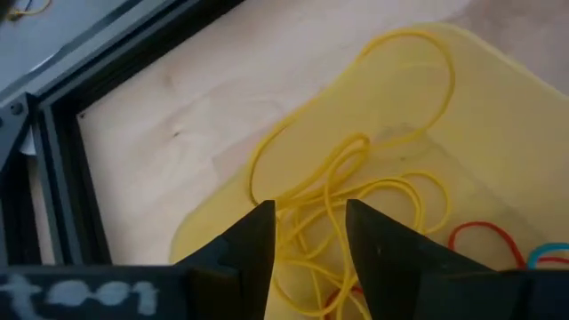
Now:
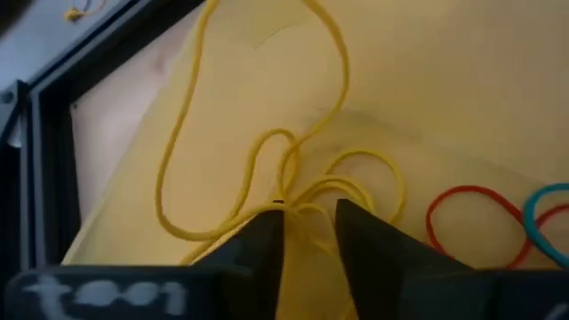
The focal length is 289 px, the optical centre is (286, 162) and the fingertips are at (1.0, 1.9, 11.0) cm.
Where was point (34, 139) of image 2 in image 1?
[51, 146]
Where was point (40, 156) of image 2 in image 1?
[61, 162]
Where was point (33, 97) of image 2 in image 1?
[44, 109]
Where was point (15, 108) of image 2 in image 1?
[26, 119]
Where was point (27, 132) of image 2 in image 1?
[41, 140]
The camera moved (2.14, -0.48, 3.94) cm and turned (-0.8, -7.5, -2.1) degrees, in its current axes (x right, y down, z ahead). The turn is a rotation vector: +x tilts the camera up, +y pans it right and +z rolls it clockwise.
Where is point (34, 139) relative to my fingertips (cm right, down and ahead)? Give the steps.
In image 1: (51, 146)
Lens distortion: small
Without the rotation = (51, 146) rotated by (0.8, 7.5, 2.1) degrees = (109, 136)
Parallax in x = 109 − 34 = 75 px
Pixels from centre = 109 − 286 = -177 px
Depth = (focal length × move right − pixels from centre × move ahead) / parallax = (289 × 2.14 − (-177) × 3.94) / 75 = (618.46 − (-697.38)) / 75 = 1315.84 / 75 = 17.5 cm
Right of the camera ≈ -15.5 cm
Down from the camera ≈ -1.5 cm
From the fingertips = (right, down, depth) − fingertips = (-15.5, -1.5, 17.5) − (1.0, 1.9, 11.0) = (-16.5, -3.4, 6.5) cm
Would the fingertips close on that exact spot? no
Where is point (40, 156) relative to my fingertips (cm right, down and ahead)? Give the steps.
In image 1: (61, 162)
Lens distortion: small
Without the rotation = (61, 162) rotated by (0.8, 7.5, 2.1) degrees = (117, 151)
Parallax in x = 117 − 40 = 77 px
Pixels from centre = 117 − 286 = -169 px
Depth = (focal length × move right − pixels from centre × move ahead) / parallax = (289 × 2.14 − (-169) × 3.94) / 77 = (618.46 − (-665.86)) / 77 = 1284.32 / 77 = 16.7 cm
Right of the camera ≈ -14.4 cm
Down from the camera ≈ -0.4 cm
From the fingertips = (right, down, depth) − fingertips = (-14.4, -0.4, 16.7) − (1.0, 1.9, 11.0) = (-15.4, -2.3, 5.7) cm
Would the fingertips close on that exact spot? no
